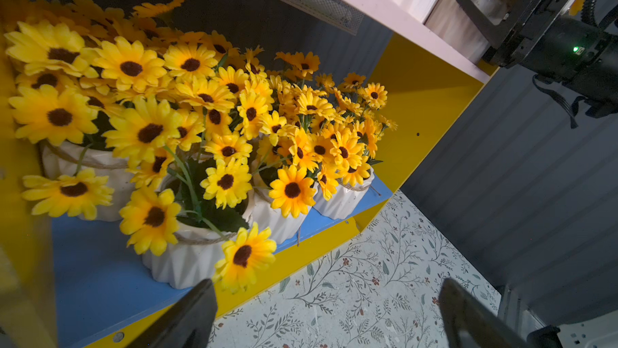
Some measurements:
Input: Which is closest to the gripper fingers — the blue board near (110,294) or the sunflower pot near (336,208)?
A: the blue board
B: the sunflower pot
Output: A: the blue board
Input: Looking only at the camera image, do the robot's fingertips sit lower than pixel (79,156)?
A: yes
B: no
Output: A: yes
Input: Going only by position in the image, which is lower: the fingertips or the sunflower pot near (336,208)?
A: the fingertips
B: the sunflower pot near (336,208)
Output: A: the fingertips
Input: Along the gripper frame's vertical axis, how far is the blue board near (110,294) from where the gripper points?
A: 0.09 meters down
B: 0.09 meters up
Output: A: 0.09 meters down
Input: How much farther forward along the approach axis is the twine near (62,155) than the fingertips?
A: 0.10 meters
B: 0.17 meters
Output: A: 0.10 meters
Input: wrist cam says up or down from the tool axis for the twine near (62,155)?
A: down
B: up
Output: B: up
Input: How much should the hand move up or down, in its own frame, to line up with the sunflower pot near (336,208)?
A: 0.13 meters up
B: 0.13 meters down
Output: B: 0.13 meters down
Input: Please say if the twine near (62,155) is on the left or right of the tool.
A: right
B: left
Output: B: left
